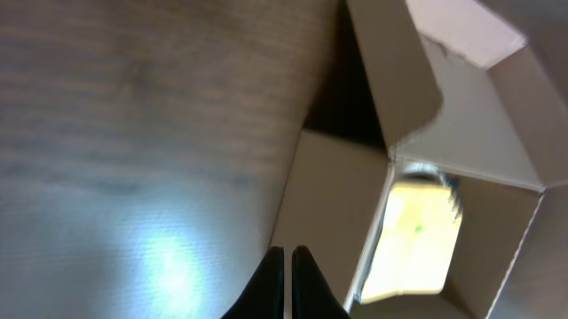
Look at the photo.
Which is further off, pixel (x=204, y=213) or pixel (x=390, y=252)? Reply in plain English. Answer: That's pixel (x=204, y=213).
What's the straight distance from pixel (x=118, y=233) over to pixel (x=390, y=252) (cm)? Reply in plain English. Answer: Best guess: 17.9 cm.
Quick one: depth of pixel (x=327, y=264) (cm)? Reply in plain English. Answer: It's about 18.4 cm away.
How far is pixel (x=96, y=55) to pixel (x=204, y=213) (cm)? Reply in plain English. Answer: Best guess: 12.2 cm.
